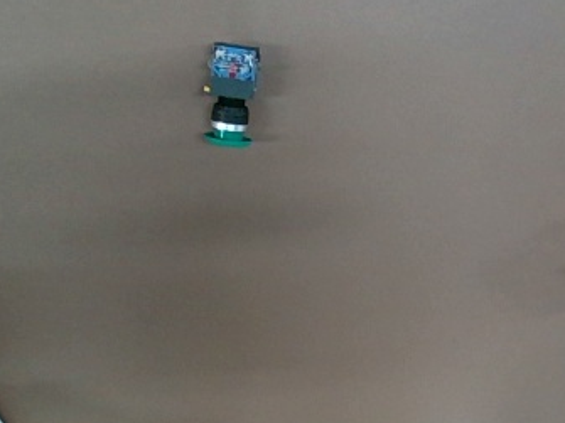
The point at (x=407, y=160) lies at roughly 550 millimetres from the camera.
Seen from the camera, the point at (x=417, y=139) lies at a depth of 543 millimetres.
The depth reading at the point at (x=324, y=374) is 627 millimetres.
